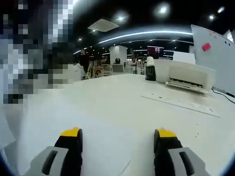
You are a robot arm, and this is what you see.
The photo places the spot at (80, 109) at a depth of 187 mm.
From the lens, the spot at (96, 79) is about 610 mm away.
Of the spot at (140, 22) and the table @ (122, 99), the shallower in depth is the table @ (122, 99).
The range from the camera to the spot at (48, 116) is 142 mm.
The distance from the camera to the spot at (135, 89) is 351 mm.
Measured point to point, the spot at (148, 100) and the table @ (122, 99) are 80 mm apart.
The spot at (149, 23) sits 2356 mm from the camera.
